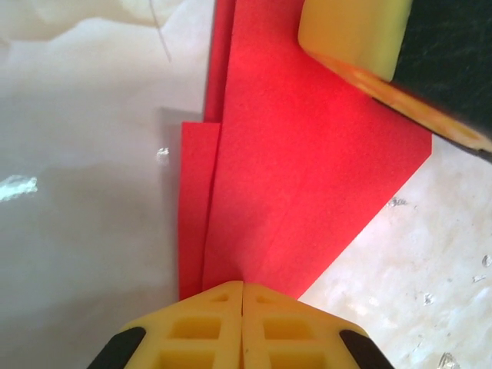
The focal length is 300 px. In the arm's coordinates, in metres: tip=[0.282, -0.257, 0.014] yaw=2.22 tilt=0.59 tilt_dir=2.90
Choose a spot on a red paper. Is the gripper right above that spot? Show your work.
Red paper: at (315, 155)
Spot straight below the gripper: (239, 293)
Error right in the image ≈ 0.026 m
Error up in the image ≈ 0.044 m
Image right, in the arm's axes = (cos(yaw), sin(yaw)) = (cos(2.22), sin(2.22)) = (-0.605, 0.797)
Image up, in the arm's axes = (-sin(yaw), cos(yaw)) = (-0.797, -0.605)
Move = error right × image right + error up × image up = 0.026 × (-0.605, 0.797) + 0.044 × (-0.797, -0.605) = (-0.051, -0.006) m
Target = tip + move = (0.282, -0.257) + (-0.051, -0.006) = (0.231, -0.263) m
Distance to move = √((-0.051)² + (-0.006)²) = 0.051 m
Lined up (within 0.02 m)? 0.051 ≥ 0.02, so no
